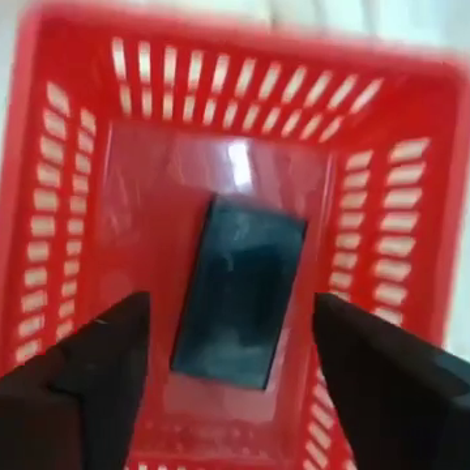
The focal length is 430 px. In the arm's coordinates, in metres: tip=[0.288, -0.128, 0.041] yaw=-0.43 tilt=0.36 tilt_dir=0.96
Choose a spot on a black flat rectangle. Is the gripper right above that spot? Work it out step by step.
Black flat rectangle: at (238, 294)
Spot straight below the gripper: (216, 292)
Error right in the picture: about 0.008 m
Error up in the picture: about 0.000 m
Picture right, in the arm's axes = (cos(yaw), sin(yaw)) = (cos(-0.43), sin(-0.43)) = (0.909, -0.417)
Picture up, in the arm's axes = (-sin(yaw), cos(yaw)) = (0.417, 0.909)
Move = error right * picture right + error up * picture up = 0.008 * (0.909, -0.417) + 0.000 * (0.417, 0.909) = (0.007, -0.003) m
Target = tip + move = (0.288, -0.128) + (0.007, -0.003) = (0.295, -0.131) m
Length of the move = sqrt(0.007^2 + (-0.003)^2) = 0.008 m
Lined up (within 0.02 m)? 0.008 < 0.02, so yes
